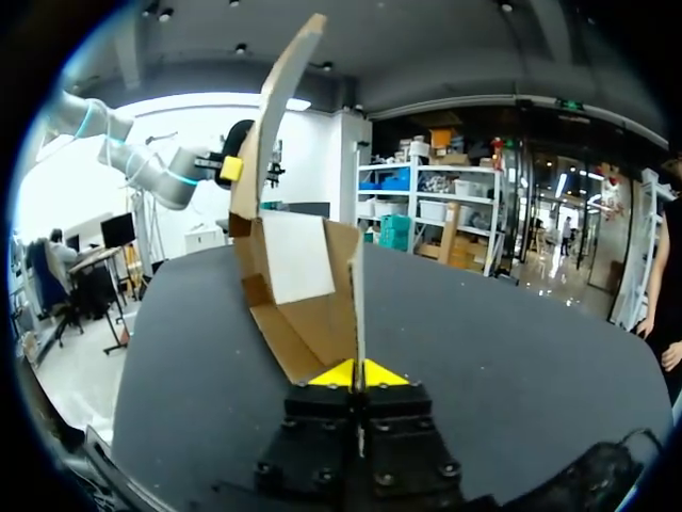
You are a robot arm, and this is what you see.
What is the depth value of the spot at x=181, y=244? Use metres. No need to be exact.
2.3 m

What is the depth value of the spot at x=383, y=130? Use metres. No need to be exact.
3.5 m

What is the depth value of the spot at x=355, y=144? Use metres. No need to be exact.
3.4 m

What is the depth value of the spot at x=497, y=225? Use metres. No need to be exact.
2.2 m

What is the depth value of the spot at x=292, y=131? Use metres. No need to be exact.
3.0 m

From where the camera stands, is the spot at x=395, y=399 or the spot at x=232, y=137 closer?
the spot at x=395, y=399

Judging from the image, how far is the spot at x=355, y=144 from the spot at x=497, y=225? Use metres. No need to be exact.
2.7 m

